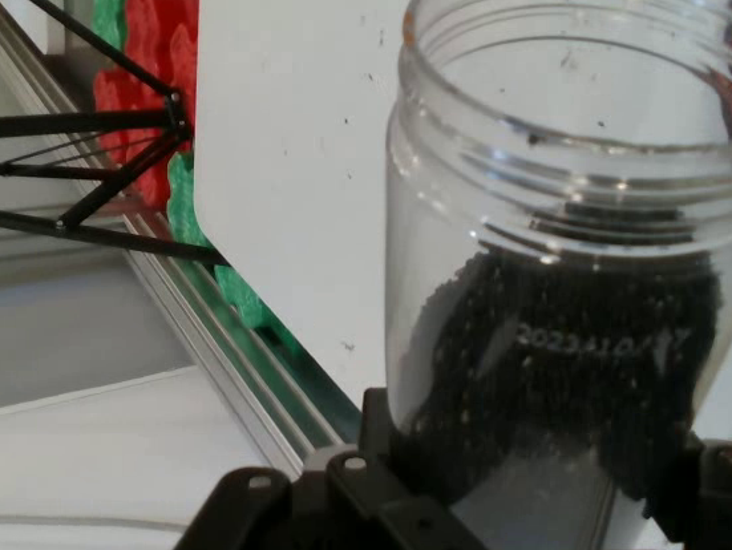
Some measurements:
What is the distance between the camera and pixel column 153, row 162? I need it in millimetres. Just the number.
855
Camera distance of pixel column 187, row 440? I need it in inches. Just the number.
32.3
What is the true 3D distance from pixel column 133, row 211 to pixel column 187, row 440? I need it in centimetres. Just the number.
38.3
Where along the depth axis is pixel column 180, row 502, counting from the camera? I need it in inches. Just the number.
29.4
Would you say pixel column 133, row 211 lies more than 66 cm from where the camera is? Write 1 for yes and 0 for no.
1
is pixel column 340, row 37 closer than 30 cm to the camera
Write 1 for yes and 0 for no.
0
